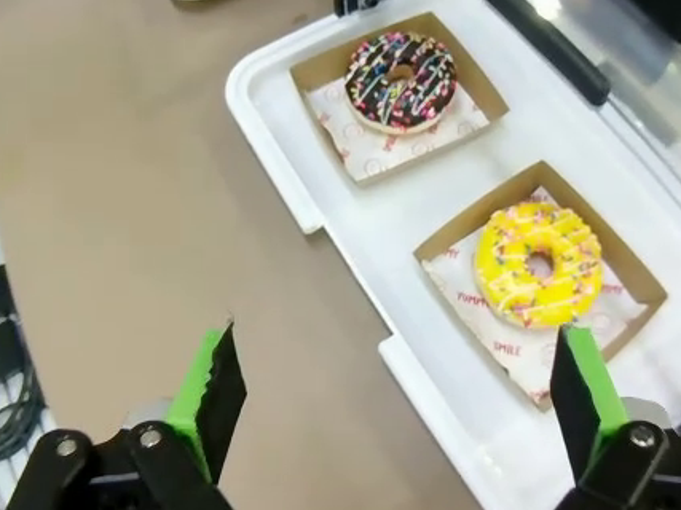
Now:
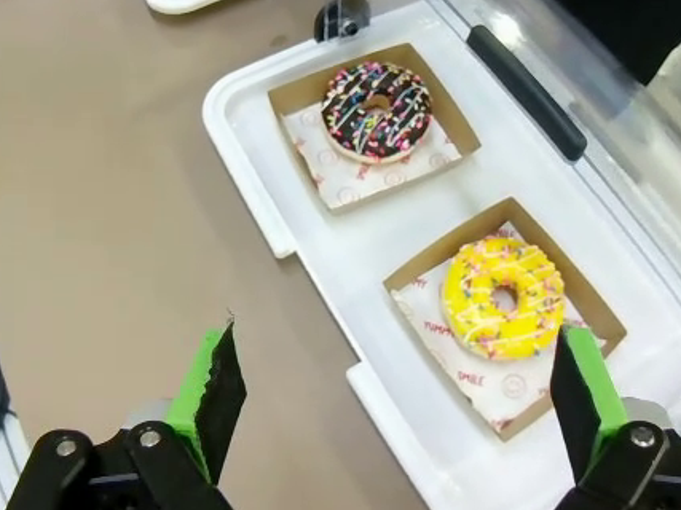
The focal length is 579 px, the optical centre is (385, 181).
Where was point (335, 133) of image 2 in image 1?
[359, 105]
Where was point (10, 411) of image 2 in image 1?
[46, 406]
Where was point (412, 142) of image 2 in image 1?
[438, 110]
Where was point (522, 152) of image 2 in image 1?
[552, 116]
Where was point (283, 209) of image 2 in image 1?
[309, 185]
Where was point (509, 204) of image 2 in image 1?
[541, 168]
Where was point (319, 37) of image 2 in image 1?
[340, 11]
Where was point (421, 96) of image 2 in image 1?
[445, 63]
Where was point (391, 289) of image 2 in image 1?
[422, 259]
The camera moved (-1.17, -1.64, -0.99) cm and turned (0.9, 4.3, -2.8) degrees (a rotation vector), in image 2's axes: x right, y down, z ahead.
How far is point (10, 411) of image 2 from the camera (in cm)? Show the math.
In image 1: (46, 406)
Lens distortion: too large to triangulate
Depth ~ 48.8 cm
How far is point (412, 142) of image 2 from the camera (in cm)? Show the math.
In image 1: (438, 110)
Lens distortion: small
Corrected for the turn = (438, 110) rotated by (-0.9, -4.3, 2.8) degrees = (398, 121)
Shift in y = 121 - 142 = -21 px
Pixels from centre = 121 - 181 = -60 px
Depth = (focal length * move down - pixels from centre * move ahead) / shift = (579 * (-1.64) - (-60) * (-0.99)) / (-21) = (-949.56 - 59.4) / (-21) = -1008.96 / (-21) = 48.0 cm
